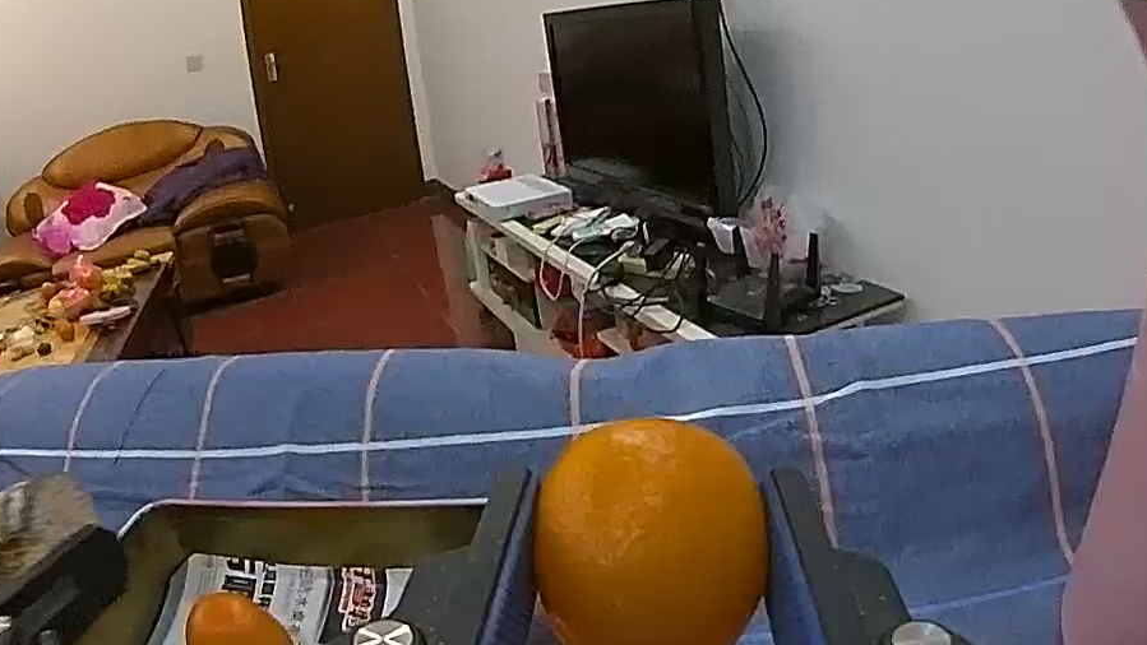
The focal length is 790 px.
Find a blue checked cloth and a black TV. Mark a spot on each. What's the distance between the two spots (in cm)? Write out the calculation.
Blue checked cloth: at (991, 398), depth ≈ 27.9 cm
Black TV: at (637, 75), depth ≈ 171.6 cm
Gap in the image plane ≈ 53.9 cm
Depth gap = 171.6 - 27.9 = 143.7 cm
Total distance = √(gap in the image plane² + depth gap²) = √(53.9² + 143.7²) = 153.5 cm
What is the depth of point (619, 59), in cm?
177.3
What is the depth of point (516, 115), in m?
2.959
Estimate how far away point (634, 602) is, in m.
0.097
